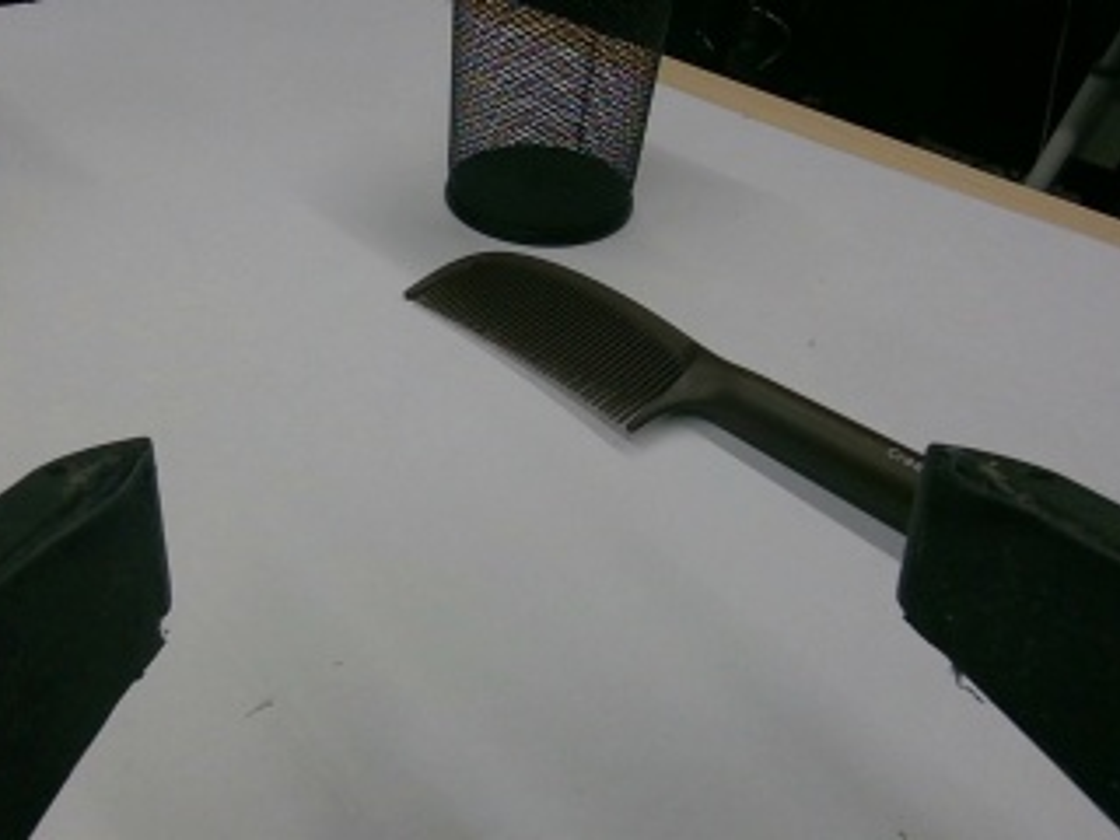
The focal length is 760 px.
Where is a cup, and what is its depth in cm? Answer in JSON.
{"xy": [554, 57], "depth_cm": 26.3}
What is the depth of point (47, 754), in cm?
6.4
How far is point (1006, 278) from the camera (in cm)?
30.6
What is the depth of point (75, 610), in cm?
6.7
